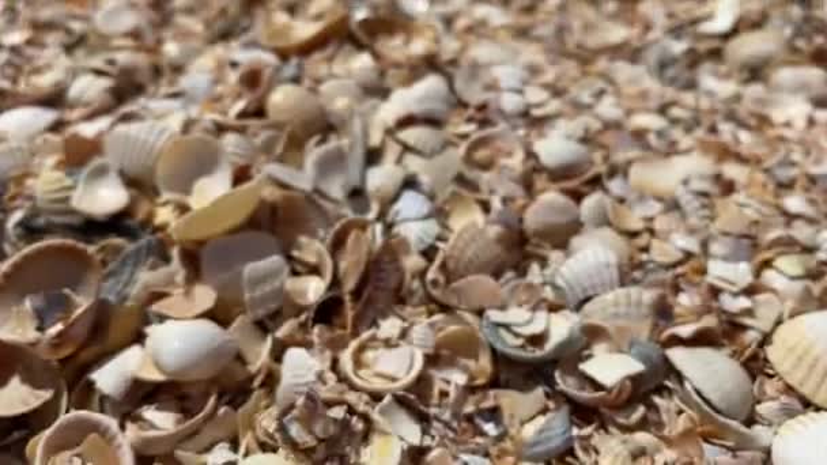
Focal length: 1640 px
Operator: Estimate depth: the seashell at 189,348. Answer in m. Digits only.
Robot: 0.399
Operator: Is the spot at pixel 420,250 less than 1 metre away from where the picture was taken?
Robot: Yes
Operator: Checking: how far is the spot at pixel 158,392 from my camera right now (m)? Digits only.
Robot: 0.406
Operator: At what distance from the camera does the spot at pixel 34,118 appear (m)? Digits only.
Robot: 0.480
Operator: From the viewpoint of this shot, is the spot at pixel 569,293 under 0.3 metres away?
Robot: No
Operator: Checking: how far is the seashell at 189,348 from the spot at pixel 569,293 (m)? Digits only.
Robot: 0.101
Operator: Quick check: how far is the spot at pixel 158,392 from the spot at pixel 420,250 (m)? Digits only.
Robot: 0.082
